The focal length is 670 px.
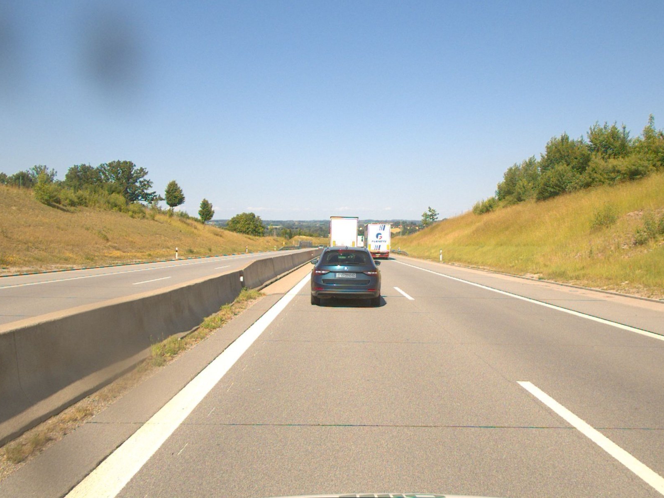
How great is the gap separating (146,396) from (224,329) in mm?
5228

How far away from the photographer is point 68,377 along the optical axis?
6.56 metres

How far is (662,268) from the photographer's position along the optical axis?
25.0 m

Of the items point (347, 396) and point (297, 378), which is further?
point (297, 378)

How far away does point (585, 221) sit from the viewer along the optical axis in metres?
42.0

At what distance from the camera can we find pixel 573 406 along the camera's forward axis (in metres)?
6.43

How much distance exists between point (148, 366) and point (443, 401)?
3649 millimetres

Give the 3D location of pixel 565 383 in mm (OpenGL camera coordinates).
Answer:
(2633, -1449, -7491)

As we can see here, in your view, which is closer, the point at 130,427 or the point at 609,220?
the point at 130,427

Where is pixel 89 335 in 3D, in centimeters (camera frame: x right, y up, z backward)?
(-259, -88, -727)

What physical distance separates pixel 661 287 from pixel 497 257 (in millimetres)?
27187

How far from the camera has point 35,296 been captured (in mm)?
21223

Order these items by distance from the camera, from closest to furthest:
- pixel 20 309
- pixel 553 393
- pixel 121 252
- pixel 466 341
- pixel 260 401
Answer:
1. pixel 260 401
2. pixel 553 393
3. pixel 466 341
4. pixel 20 309
5. pixel 121 252

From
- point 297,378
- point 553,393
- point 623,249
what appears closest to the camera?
point 553,393

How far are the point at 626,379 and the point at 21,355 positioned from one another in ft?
21.1

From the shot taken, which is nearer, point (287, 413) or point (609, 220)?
point (287, 413)

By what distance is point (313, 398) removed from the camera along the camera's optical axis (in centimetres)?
667

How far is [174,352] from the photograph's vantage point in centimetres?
916

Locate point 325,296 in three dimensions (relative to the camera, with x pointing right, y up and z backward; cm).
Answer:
(-14, -104, -1519)

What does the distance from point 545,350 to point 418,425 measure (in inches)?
191

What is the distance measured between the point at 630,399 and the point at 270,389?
371 cm

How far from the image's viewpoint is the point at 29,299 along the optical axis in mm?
20268

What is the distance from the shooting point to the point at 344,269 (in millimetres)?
15140
